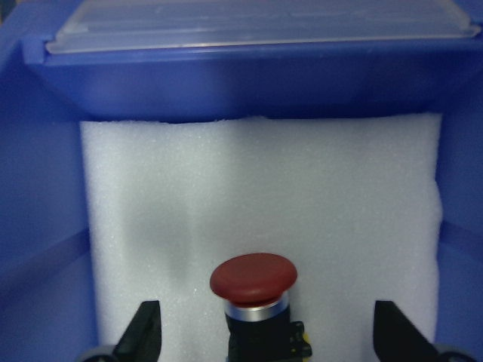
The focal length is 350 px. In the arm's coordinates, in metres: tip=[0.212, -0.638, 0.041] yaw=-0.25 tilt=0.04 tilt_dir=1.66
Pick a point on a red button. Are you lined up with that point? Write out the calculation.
Red button: pixel (250, 279)
Where the gripper would land: (270, 307)
Gap right in the picture ≈ -0.008 m
Gap up in the picture ≈ 0.020 m
Picture right, in the arm's axes = (cos(yaw), sin(yaw)) = (cos(-0.25), sin(-0.25)) = (0.969, -0.247)
Picture up, in the arm's axes = (-sin(yaw), cos(yaw)) = (0.247, 0.969)
Move = gap right × picture right + gap up × picture up = -0.008 × (0.969, -0.247) + 0.020 × (0.247, 0.969) = (-0.003, 0.021) m
Target = tip + move = (0.212, -0.638) + (-0.003, 0.021) = (0.209, -0.617) m
Distance to move = √((-0.003)² + 0.021²) = 0.021 m
Lined up (within 0.02 m)? 0.021 ≥ 0.02, so no
